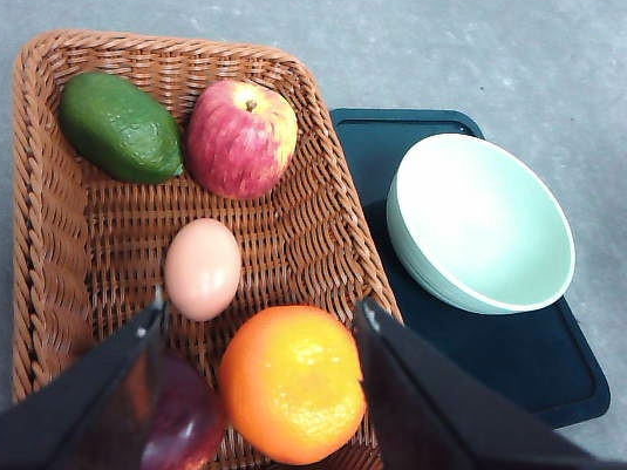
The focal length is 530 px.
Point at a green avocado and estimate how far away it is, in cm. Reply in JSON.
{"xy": [120, 129], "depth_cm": 31.6}
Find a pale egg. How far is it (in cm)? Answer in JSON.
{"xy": [203, 258], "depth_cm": 29.9}
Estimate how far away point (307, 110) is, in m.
0.377
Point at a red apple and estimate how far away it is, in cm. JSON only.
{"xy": [243, 123], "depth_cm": 31.8}
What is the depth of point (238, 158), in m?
0.322
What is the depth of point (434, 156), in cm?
40.8
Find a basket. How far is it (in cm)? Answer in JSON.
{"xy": [94, 235], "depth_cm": 32.8}
